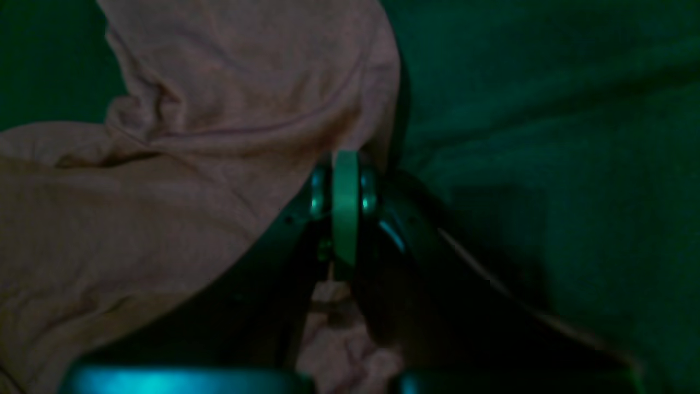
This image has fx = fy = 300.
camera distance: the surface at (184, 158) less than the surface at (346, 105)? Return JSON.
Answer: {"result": false}
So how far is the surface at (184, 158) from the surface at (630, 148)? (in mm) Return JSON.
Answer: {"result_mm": 234}
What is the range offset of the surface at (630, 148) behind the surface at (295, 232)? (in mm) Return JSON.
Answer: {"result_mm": 61}
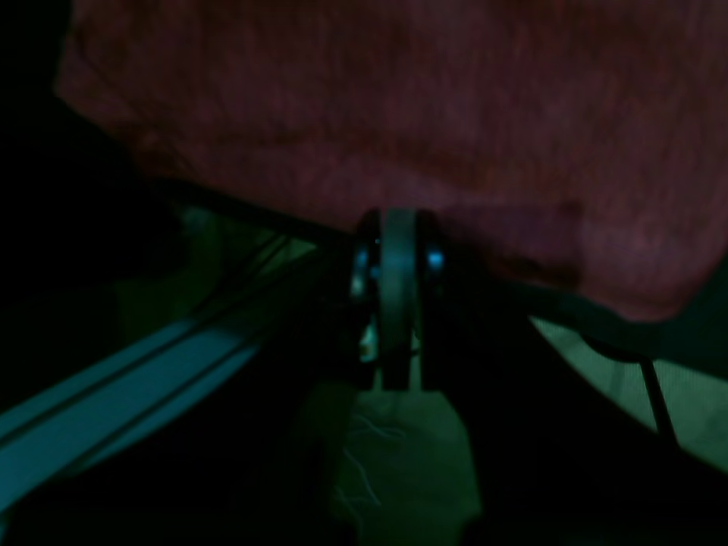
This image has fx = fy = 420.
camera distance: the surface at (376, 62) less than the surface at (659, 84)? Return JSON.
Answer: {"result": false}
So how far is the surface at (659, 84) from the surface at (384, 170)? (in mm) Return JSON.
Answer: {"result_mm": 75}
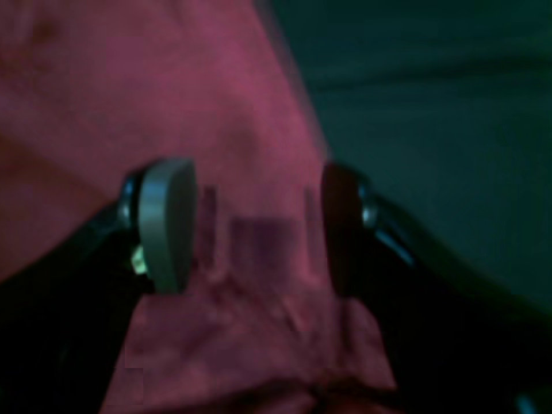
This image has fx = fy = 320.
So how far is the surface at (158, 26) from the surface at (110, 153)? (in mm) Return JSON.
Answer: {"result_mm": 73}
